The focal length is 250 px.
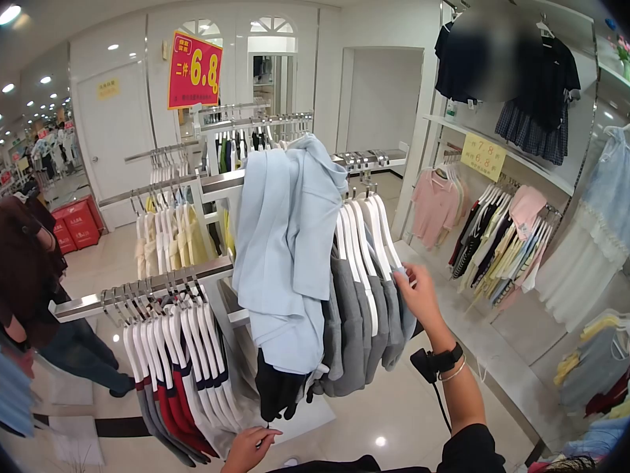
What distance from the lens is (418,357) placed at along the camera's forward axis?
37.8cm

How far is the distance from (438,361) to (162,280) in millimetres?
491

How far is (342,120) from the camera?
3087 mm

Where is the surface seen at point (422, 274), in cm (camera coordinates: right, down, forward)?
(19.1, 6.8, 40.3)

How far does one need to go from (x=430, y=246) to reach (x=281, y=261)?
1.597 metres

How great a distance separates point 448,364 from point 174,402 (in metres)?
0.502

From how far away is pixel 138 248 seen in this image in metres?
0.621

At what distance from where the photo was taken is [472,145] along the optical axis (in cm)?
117.7

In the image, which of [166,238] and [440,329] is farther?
[166,238]

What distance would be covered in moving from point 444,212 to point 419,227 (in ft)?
1.015

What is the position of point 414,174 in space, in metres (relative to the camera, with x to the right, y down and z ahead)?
(0.933, -0.570, 2.105)

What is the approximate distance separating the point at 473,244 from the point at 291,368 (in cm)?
137.9

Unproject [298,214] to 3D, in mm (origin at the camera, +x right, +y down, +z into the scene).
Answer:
(-24, -32, 348)

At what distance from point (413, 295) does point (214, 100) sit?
2.603 feet

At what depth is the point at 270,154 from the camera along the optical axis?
12.76 inches

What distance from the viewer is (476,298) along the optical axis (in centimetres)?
139.9

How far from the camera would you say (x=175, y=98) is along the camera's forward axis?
0.463m

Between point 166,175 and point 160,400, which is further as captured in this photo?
point 166,175

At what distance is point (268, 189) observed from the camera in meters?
0.314

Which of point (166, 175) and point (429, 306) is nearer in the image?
point (429, 306)

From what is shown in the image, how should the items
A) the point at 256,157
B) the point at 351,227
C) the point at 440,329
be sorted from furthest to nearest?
the point at 351,227 > the point at 440,329 > the point at 256,157

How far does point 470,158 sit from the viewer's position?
1224 mm

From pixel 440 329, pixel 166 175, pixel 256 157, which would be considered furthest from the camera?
pixel 166 175
